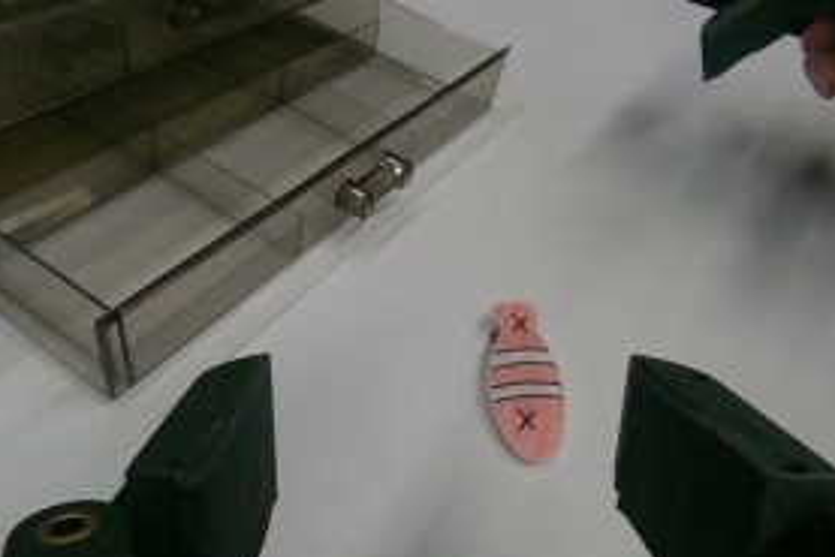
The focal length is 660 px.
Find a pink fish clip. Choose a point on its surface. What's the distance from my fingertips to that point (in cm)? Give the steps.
Where the fingertips would meet: pixel (447, 404), depth ≈ 11.4 cm
Pink fish clip: pixel (526, 398), depth ≈ 19.3 cm
Forward = object depth - fingertip depth = 19.3 - 11.4 = 7.9 cm
Right of the fingertips ≈ 3.0 cm
Down from the fingertips ≈ 0.4 cm
Distance = √(forward² + right² + down²) = √(7.9² + 3.0² + 0.4²) = 8.5 cm
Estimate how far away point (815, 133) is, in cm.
34.9
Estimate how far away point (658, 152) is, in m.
0.310
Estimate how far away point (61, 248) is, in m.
0.209
